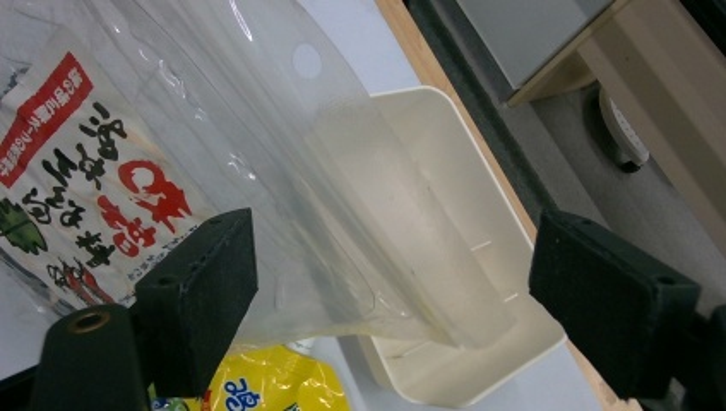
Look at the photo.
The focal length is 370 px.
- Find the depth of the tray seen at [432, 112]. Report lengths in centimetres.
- 34.4 centimeters
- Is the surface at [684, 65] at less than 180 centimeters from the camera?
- Yep
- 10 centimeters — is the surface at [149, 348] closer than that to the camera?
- Yep
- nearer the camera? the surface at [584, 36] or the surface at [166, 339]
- The surface at [166, 339]
